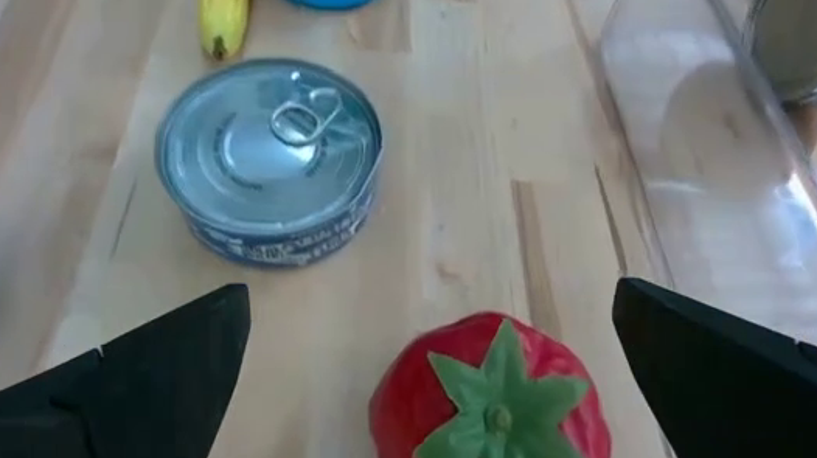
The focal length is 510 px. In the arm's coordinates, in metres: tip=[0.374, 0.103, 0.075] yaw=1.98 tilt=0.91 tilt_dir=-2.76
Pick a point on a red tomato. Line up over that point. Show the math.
Red tomato: pixel (410, 407)
Where the gripper would land: (433, 349)
Offset right in the picture ≈ -0.006 m
Offset up in the picture ≈ -0.015 m
Picture right, in the arm's axes = (cos(yaw), sin(yaw)) = (cos(1.98), sin(1.98)) = (-0.398, 0.917)
Picture up, in the arm's axes = (-sin(yaw), cos(yaw)) = (-0.917, -0.398)
Move = offset right * picture right + offset up * picture up = -0.006 * (-0.398, 0.917) + (-0.015) * (-0.917, -0.398) = (0.016, 0.000) m
Goal = tip + move = (0.374, 0.103) + (0.016, 0.000) = (0.390, 0.103) m
Length of the move = sqrt(0.016^2 + 0.000^2) = 0.016 m
Lined up to begin with (within 0.02 m)? 0.016 < 0.02, so yes
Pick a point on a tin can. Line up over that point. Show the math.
Tin can: pixel (269, 134)
Where the gripper would land: (433, 349)
Offset right in the picture ≈ -0.060 m
Offset up in the picture ≈ 0.093 m
Picture right, in the arm's axes = (cos(yaw), sin(yaw)) = (cos(1.98), sin(1.98)) = (-0.398, 0.917)
Picture up, in the arm's axes = (-sin(yaw), cos(yaw)) = (-0.917, -0.398)
Move = offset right * picture right + offset up * picture up = -0.060 * (-0.398, 0.917) + 0.093 * (-0.917, -0.398) = (-0.061, -0.092) m
Goal = tip + move = (0.374, 0.103) + (-0.061, -0.092) = (0.313, 0.011) m
Length of the move = sqrt((-0.061)^2 + (-0.092)^2) = 0.110 m
Lined up to begin with (within 0.02 m)? 0.110 >= 0.02, so no
